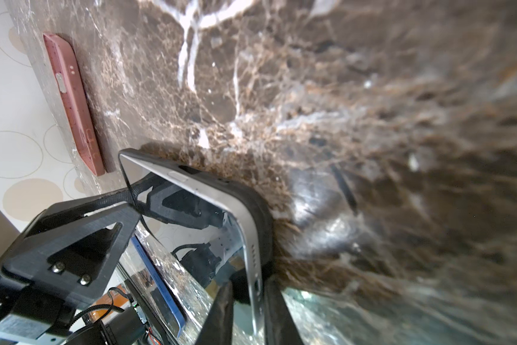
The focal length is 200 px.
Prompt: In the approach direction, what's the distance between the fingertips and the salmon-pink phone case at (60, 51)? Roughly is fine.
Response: 0.16 m

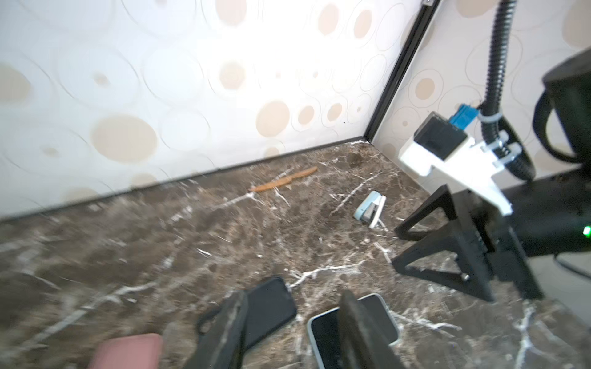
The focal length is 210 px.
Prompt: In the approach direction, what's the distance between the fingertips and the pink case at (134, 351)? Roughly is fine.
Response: 0.10 m

